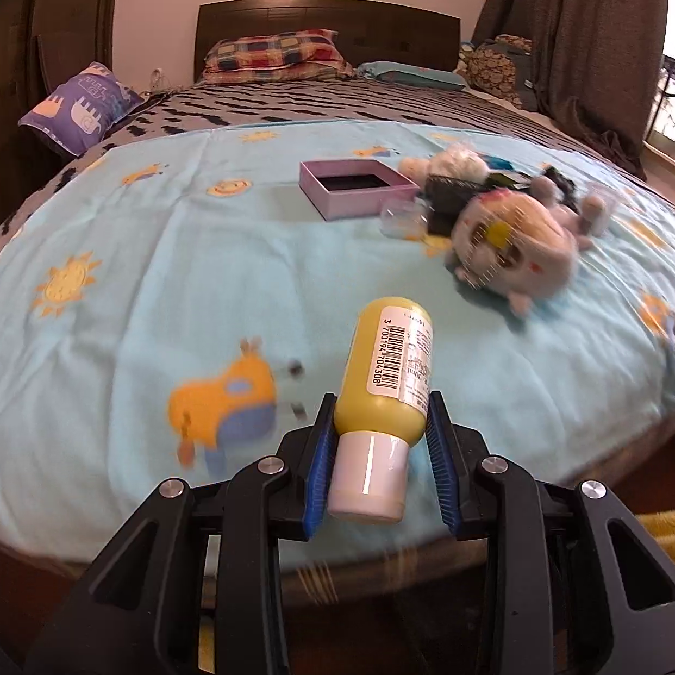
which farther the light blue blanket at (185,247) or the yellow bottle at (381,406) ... light blue blanket
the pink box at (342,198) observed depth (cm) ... 23
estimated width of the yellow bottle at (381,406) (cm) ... 3
